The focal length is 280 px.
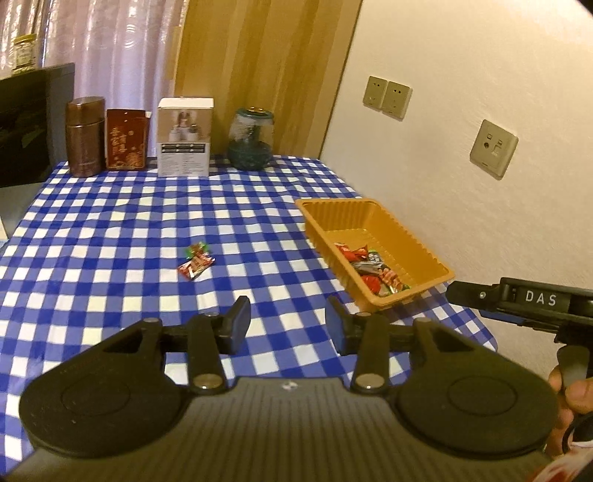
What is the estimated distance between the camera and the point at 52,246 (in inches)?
14.18

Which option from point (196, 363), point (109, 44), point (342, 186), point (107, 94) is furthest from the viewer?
point (107, 94)

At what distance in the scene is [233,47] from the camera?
0.625 m

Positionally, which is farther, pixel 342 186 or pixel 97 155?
pixel 342 186

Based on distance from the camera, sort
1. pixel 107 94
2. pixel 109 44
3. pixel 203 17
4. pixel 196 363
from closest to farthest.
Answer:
pixel 196 363, pixel 203 17, pixel 109 44, pixel 107 94

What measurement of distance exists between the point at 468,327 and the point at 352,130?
0.633 metres

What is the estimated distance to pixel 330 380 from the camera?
0.202ft

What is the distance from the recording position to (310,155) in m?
0.943

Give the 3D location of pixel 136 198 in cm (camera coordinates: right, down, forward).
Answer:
(-33.6, -8.0, 54.3)

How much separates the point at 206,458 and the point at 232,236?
48.4 cm

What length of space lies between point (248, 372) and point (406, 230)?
0.415 m

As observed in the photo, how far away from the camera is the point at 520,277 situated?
0.366m

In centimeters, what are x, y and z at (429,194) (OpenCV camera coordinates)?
(31.6, -8.9, 56.0)

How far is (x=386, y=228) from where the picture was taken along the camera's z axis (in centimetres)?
57.8

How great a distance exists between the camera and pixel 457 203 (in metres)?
0.493

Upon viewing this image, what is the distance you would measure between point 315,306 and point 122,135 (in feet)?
1.953

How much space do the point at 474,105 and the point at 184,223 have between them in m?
0.629

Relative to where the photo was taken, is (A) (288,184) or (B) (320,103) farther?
(B) (320,103)

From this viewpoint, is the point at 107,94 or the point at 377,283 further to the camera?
the point at 107,94

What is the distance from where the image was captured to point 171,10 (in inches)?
39.67

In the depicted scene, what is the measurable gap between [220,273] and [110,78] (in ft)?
4.764

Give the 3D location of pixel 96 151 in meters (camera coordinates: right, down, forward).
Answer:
(-0.487, -0.210, 0.556)

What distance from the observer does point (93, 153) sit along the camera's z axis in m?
0.551
